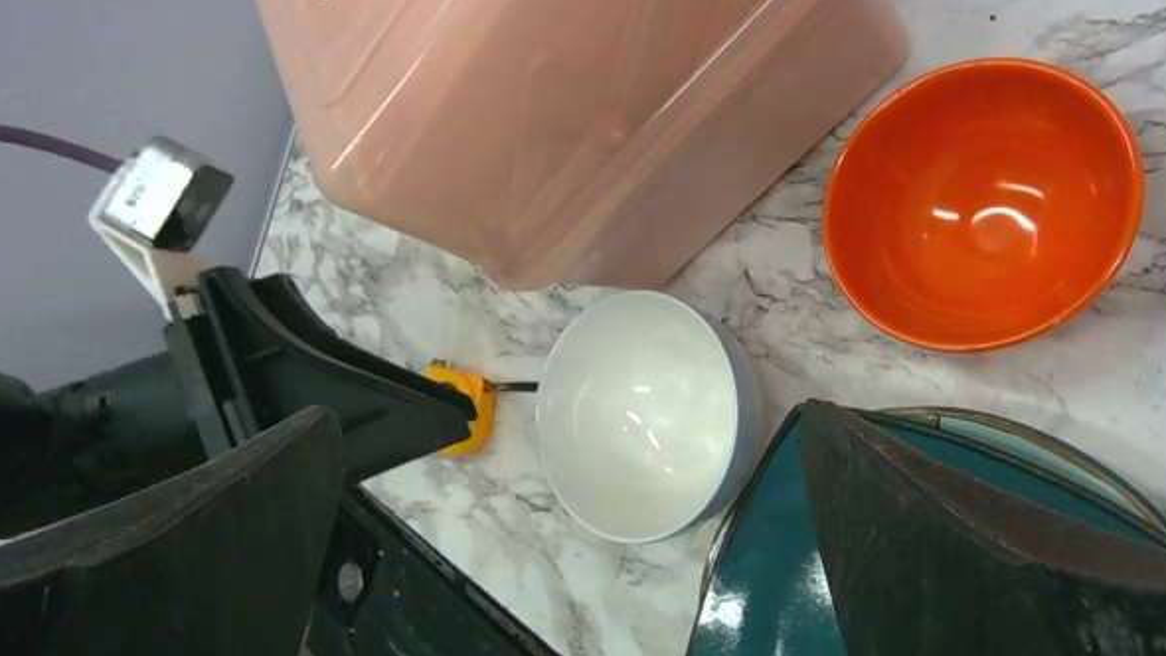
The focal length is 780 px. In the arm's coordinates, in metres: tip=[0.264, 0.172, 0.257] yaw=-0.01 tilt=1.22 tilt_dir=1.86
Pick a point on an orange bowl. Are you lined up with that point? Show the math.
Orange bowl: at (981, 202)
Going straight down, the gripper lands at: (944, 462)
Error right in the picture ≈ 0.034 m
Error up in the picture ≈ 0.101 m
Picture right, in the arm's axes = (cos(yaw), sin(yaw)) = (cos(-0.01), sin(-0.01)) = (1.000, -0.010)
Picture up, in the arm's axes = (-sin(yaw), cos(yaw)) = (0.010, 1.000)
Move = error right * picture right + error up * picture up = 0.034 * (1.000, -0.010) + 0.101 * (0.010, 1.000) = (0.035, 0.101) m
New position = tip + move = (0.264, 0.172) + (0.035, 0.101) = (0.299, 0.273) m
Length of the move = sqrt(0.035^2 + 0.101^2) = 0.107 m
Lined up (within 0.02 m)? 0.107 >= 0.02, so no
